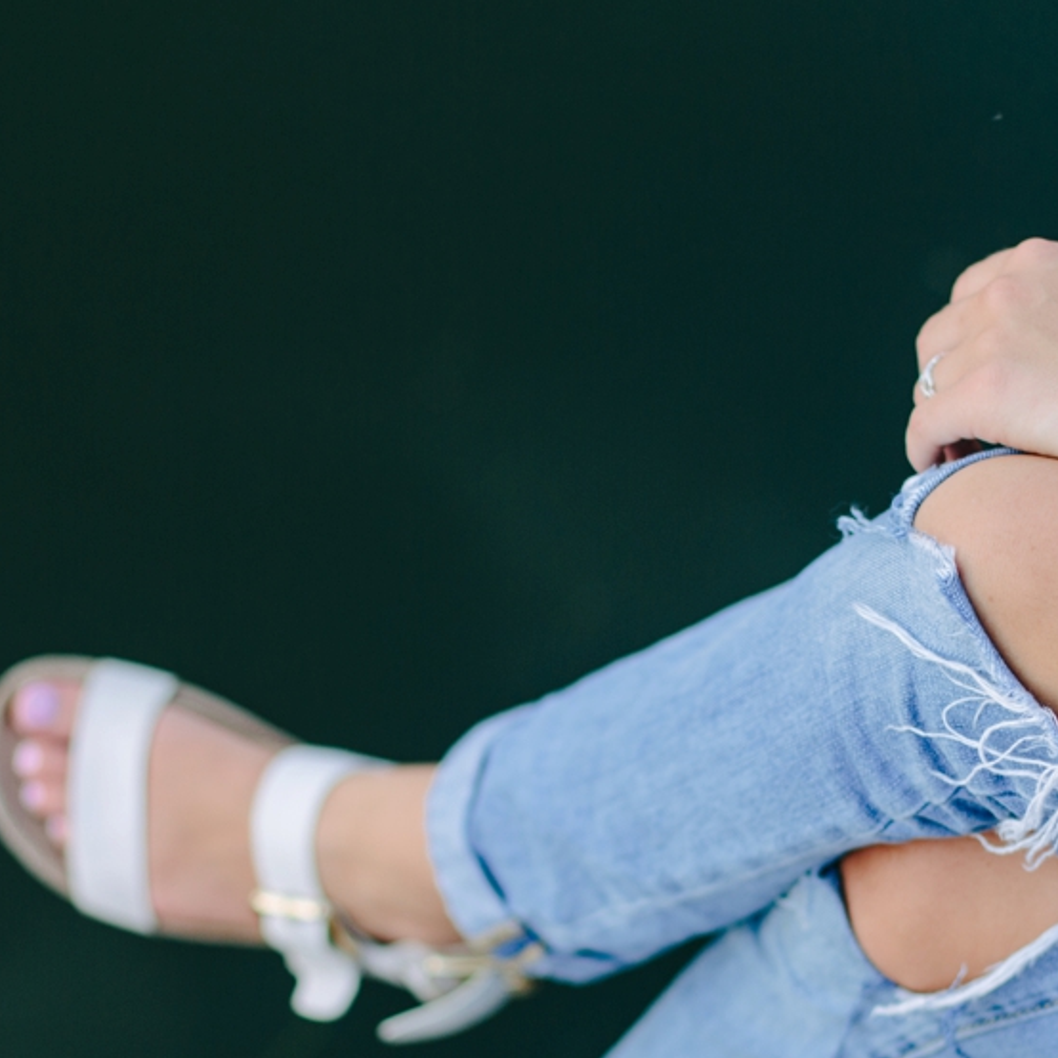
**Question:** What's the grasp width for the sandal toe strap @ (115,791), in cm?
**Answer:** 3.1

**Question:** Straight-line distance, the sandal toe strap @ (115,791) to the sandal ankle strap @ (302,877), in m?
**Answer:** 0.088

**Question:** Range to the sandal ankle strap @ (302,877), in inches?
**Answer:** 27.5

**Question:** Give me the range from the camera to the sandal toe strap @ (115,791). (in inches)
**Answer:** 28.9

